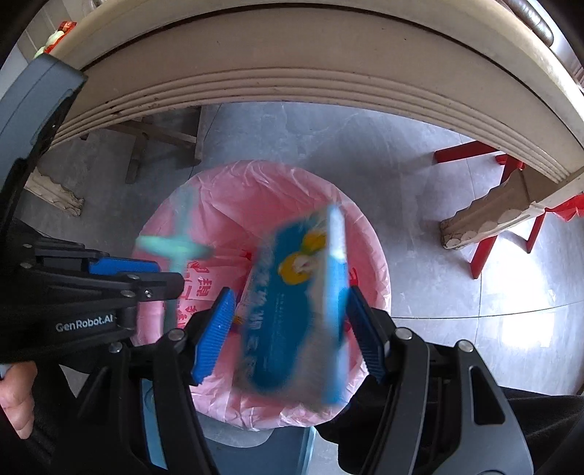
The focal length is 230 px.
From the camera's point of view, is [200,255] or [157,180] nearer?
[200,255]

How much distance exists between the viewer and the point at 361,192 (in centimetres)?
49.7

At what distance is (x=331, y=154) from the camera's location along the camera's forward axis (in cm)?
52.7

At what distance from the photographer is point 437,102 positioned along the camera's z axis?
10.9cm

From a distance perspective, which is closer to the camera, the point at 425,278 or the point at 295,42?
the point at 295,42

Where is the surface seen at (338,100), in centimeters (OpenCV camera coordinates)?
(3.3, -9.5, 13.5)

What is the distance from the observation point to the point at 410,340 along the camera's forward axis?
6.6cm

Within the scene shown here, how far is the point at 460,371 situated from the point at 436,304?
47.9cm

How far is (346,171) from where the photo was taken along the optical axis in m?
0.513

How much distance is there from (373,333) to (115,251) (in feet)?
2.202

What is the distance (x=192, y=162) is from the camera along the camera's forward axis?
538 mm

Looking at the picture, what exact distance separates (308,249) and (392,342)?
69 millimetres

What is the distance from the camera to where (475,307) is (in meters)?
0.410

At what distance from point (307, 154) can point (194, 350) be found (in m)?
0.526

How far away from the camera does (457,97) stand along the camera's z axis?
0.305ft

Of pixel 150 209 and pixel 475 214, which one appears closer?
pixel 475 214

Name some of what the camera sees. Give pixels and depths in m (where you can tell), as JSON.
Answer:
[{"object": "blurred blue packet", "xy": [292, 314]}, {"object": "pink plastic bag", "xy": [262, 190], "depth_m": 0.229}]

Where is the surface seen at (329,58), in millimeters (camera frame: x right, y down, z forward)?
(21, -98, 95)
